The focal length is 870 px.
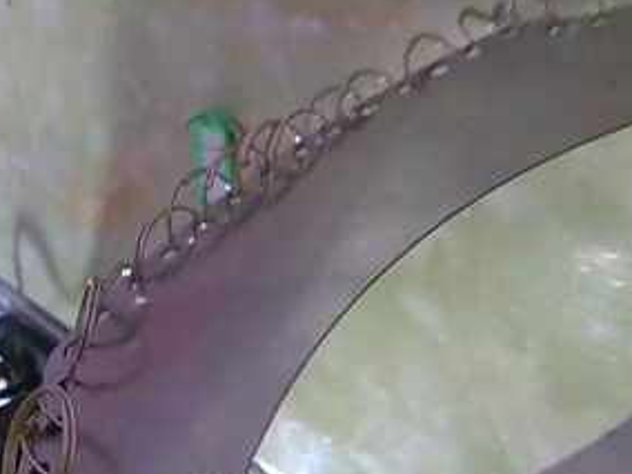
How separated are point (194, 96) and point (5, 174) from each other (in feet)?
0.649

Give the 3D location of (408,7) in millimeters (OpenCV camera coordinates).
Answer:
(26, -65, 249)

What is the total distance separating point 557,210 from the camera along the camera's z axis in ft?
0.770

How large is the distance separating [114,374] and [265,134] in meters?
0.161

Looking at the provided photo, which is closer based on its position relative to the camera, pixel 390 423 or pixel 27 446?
pixel 27 446

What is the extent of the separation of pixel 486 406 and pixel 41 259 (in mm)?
296

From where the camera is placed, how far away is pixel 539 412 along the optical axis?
25.9 centimetres

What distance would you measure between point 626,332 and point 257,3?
156 millimetres

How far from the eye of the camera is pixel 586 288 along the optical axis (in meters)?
0.236

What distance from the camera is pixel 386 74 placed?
262 mm

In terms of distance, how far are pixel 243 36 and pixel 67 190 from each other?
16.9cm

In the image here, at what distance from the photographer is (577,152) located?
0.225 metres

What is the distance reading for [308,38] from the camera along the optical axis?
0.921 ft

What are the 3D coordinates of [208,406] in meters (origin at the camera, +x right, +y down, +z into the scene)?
(-0.020, 0.031, 0.159)

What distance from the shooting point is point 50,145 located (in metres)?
0.430

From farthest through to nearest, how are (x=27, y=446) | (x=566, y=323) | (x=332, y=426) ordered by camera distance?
1. (x=332, y=426)
2. (x=566, y=323)
3. (x=27, y=446)

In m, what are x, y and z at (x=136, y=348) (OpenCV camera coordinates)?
(-0.035, 0.022, 0.166)

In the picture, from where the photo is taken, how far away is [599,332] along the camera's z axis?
0.779 ft

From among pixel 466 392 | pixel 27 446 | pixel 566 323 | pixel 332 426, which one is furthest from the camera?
pixel 332 426

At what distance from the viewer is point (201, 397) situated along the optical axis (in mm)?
160

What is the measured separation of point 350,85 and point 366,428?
125 millimetres

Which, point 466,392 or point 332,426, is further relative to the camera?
point 332,426
